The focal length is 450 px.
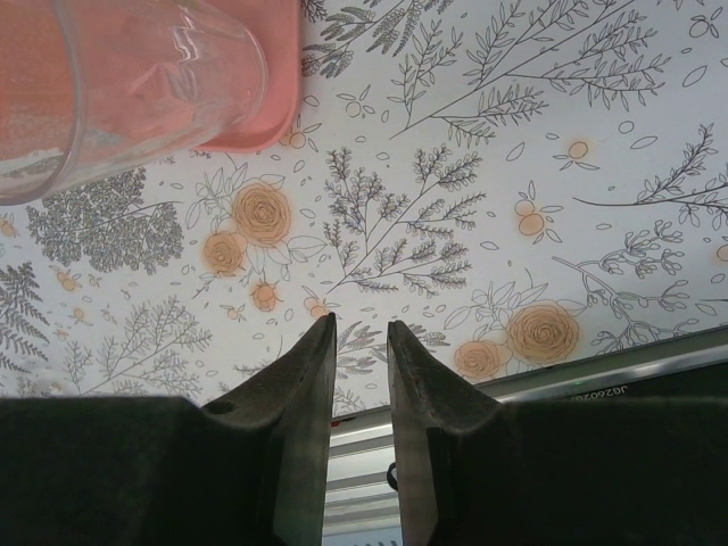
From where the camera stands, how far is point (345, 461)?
1.087 feet

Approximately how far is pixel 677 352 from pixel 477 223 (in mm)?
130

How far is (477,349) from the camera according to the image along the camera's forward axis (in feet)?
0.889

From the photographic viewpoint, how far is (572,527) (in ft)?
0.098

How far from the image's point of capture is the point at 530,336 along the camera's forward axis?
26.0cm

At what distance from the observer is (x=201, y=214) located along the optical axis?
0.285 meters

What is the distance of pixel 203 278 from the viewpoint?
0.994ft

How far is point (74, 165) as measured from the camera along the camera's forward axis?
128 mm

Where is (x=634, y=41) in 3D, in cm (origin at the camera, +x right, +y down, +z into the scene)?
(12.0, -10.3, 19.8)

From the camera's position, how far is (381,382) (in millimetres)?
297

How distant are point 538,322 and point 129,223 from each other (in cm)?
27.1

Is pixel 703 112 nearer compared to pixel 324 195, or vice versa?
pixel 703 112

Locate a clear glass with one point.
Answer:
[137, 80]

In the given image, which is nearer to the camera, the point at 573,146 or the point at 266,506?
the point at 266,506

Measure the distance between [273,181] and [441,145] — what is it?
100 millimetres

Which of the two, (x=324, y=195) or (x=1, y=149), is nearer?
(x=1, y=149)

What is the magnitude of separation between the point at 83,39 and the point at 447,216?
0.180m

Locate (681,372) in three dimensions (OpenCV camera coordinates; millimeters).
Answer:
(175, 56, 245)
